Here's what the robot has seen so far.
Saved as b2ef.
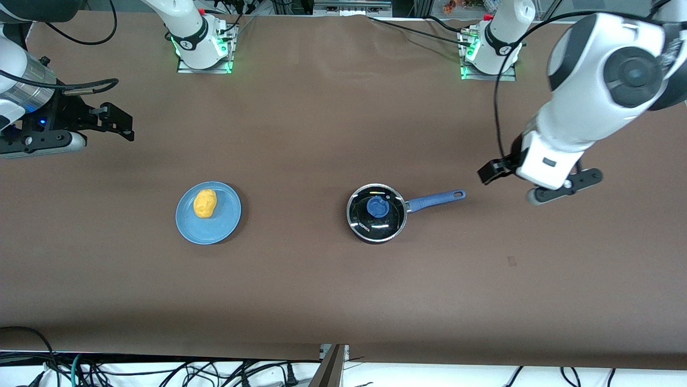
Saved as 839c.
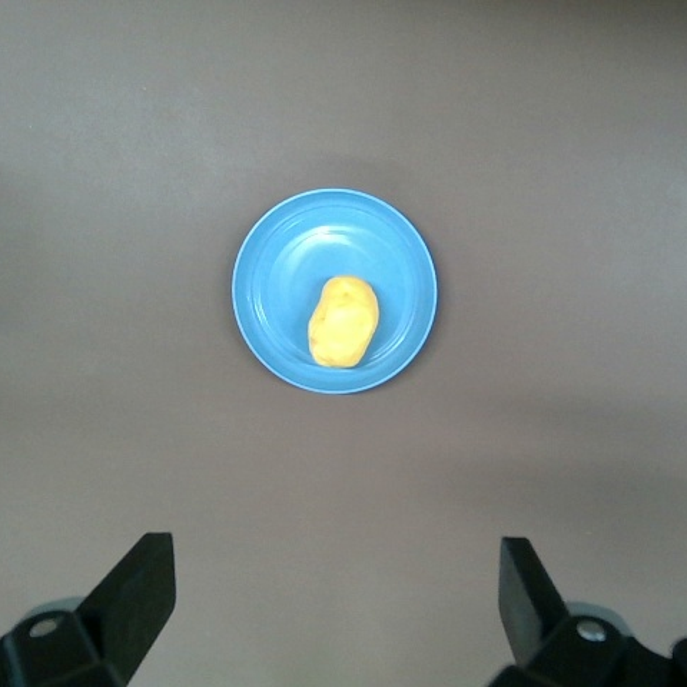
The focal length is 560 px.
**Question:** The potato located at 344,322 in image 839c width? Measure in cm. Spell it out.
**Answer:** Six centimetres.

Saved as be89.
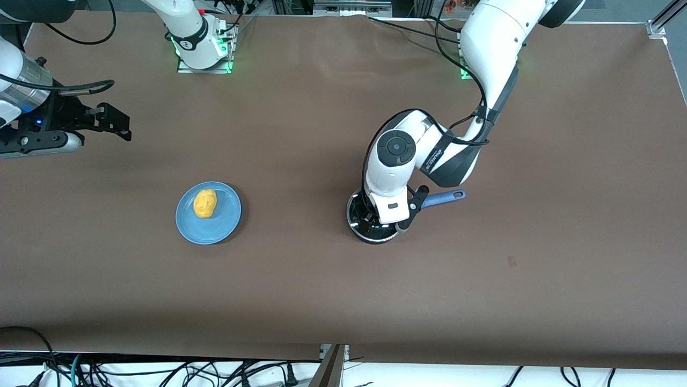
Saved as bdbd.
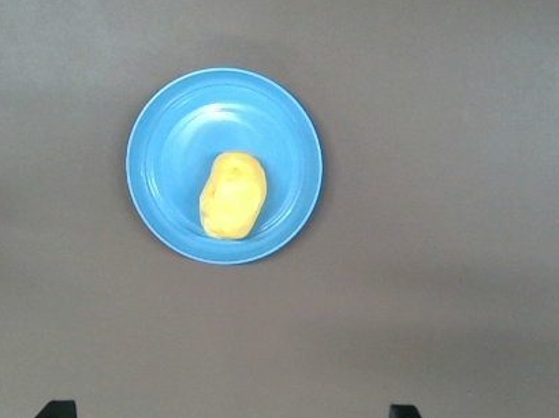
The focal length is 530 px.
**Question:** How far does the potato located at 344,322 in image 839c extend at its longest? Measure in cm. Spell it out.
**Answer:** Nine centimetres.

